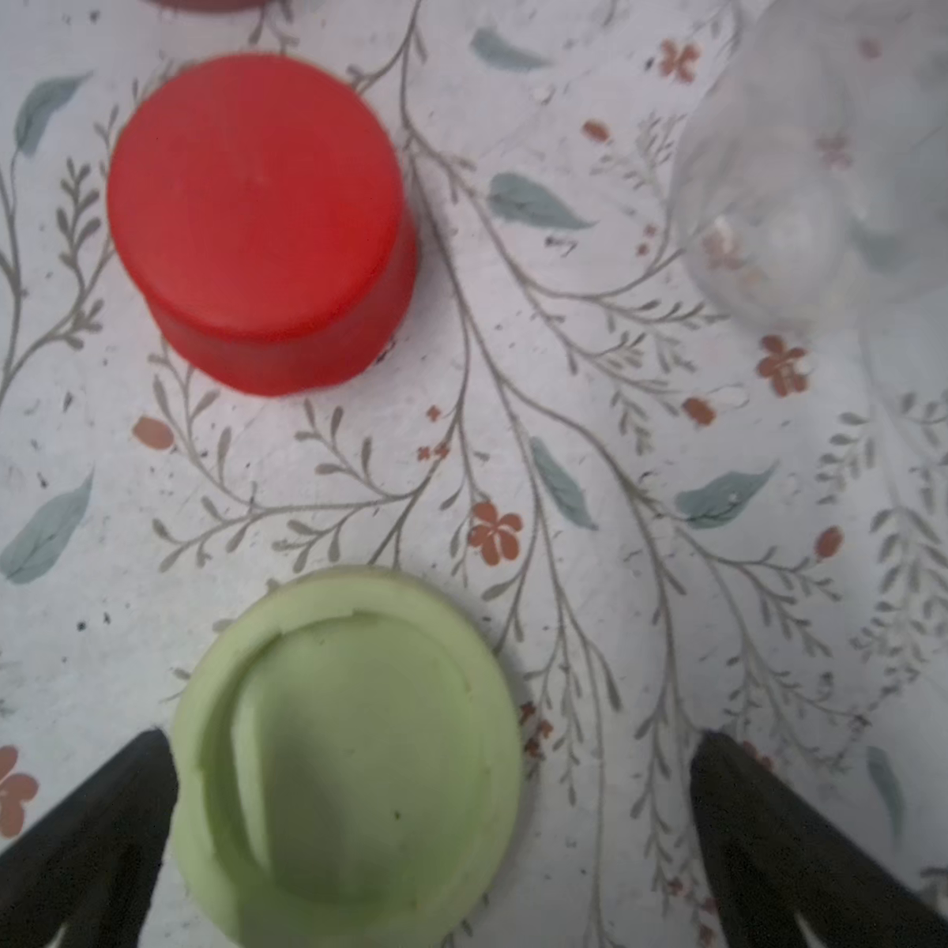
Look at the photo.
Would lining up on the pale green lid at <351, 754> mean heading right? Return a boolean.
False

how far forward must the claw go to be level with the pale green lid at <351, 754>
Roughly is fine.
1in.

